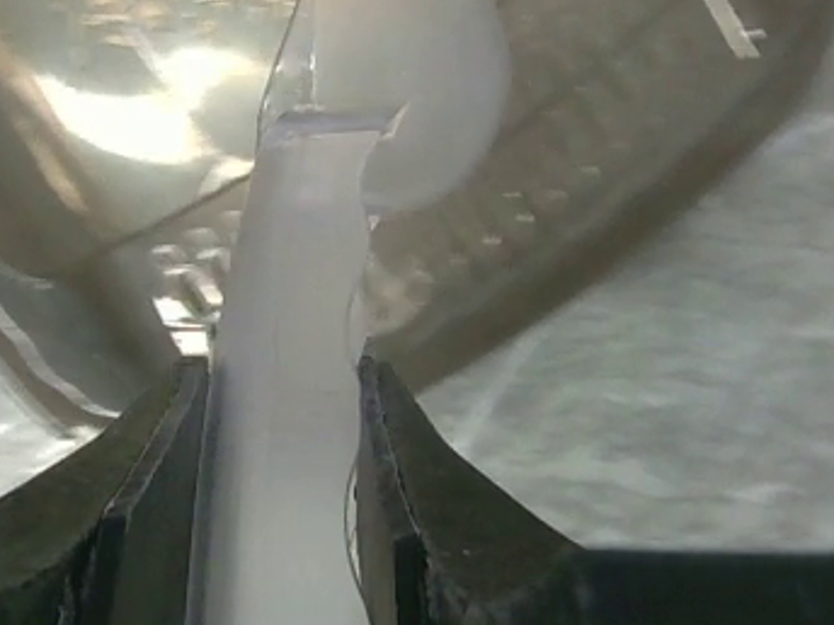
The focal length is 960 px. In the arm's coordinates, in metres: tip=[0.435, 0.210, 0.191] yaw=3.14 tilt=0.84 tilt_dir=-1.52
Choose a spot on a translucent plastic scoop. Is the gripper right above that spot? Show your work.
Translucent plastic scoop: pixel (381, 112)
Where the gripper would land: (282, 381)
Offset right in the image ≈ 0.016 m
Offset up in the image ≈ 0.045 m
Image right, in the arm's axes = (cos(yaw), sin(yaw)) = (cos(3.14), sin(3.14)) = (-1.000, 0.002)
Image up, in the arm's axes = (-sin(yaw), cos(yaw)) = (-0.002, -1.000)
Move = offset right × image right + offset up × image up = 0.016 × (-1.000, 0.002) + 0.045 × (-0.002, -1.000) = (-0.016, -0.045) m
New position = tip + move = (0.435, 0.210) + (-0.016, -0.045) = (0.419, 0.165) m
Distance to move = √((-0.016)² + (-0.045)²) = 0.048 m
Lined up (within 0.02 m)? 0.048 ≥ 0.02, so no
